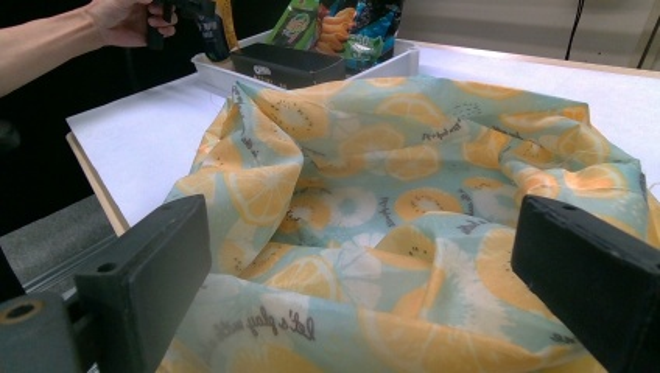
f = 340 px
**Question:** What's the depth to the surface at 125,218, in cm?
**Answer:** 29.9 centimeters

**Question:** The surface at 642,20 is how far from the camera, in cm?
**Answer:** 112.8 centimeters

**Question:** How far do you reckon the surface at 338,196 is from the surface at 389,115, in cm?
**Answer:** 7.3 centimeters

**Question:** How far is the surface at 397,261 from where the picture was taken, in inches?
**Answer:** 5.2 inches

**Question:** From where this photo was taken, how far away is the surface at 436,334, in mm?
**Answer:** 86 millimeters

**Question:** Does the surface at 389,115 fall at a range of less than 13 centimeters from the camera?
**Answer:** No

